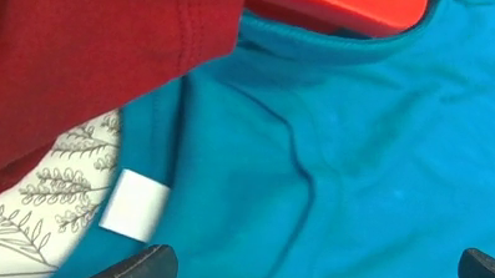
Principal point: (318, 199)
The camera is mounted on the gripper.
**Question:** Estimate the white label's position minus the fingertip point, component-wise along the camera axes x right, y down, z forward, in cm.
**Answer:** (-7.6, -1.8, 6.0)

